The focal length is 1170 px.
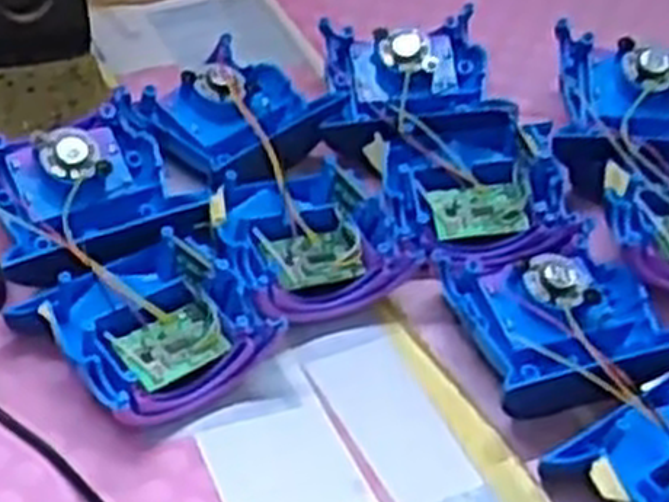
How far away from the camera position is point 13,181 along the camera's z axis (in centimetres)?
51.5

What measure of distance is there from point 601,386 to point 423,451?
7.5cm

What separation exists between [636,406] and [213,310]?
0.568ft

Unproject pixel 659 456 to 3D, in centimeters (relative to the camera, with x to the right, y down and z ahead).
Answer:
(12.5, 8.0, 47.7)

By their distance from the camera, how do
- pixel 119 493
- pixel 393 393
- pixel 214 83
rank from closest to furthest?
pixel 119 493 → pixel 393 393 → pixel 214 83

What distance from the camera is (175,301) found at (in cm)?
49.6

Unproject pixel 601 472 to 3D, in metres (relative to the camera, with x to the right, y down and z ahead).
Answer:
(0.099, 0.083, 0.456)

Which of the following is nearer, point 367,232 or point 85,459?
point 85,459

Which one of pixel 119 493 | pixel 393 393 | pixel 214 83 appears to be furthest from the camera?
pixel 214 83

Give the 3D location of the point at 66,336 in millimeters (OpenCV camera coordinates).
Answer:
(-107, 34, 457)

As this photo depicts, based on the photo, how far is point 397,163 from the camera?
574 mm

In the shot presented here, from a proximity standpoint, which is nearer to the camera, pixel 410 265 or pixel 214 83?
pixel 410 265

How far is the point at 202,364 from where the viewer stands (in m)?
0.477

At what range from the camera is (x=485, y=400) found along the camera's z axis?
50.5 centimetres

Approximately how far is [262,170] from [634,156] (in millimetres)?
170

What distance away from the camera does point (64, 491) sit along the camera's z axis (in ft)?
1.452

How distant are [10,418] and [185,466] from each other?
0.244 ft

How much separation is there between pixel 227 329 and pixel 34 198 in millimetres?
110

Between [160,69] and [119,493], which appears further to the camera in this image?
[160,69]

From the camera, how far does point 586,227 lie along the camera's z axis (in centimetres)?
55.3

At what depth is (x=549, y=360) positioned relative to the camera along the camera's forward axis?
1.630 feet

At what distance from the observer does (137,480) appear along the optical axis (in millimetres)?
450

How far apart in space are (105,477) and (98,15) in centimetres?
33.0
